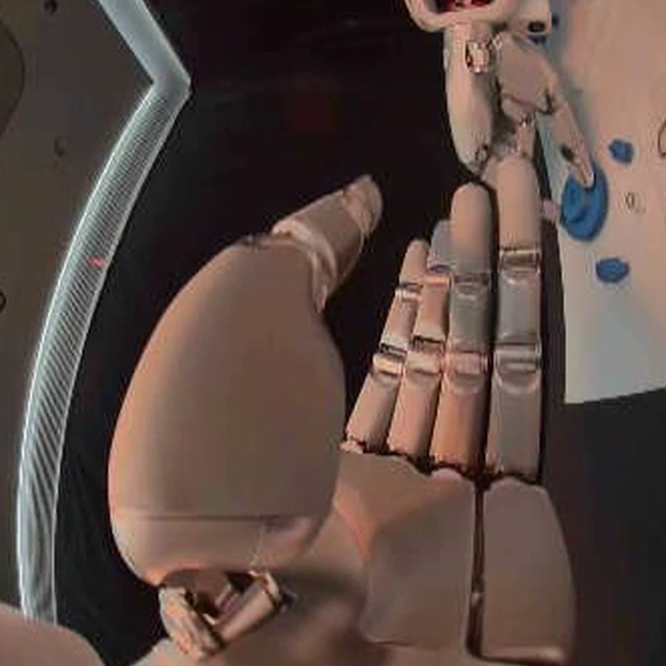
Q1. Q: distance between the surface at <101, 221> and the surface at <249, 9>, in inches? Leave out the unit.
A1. 48.3

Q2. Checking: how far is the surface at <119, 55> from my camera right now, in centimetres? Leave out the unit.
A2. 99.3

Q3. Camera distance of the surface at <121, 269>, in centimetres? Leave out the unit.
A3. 102.4

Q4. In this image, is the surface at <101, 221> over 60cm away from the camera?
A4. Yes.

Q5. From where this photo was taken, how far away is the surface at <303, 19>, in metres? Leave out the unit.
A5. 1.019

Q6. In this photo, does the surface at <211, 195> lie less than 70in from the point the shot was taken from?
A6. Yes.

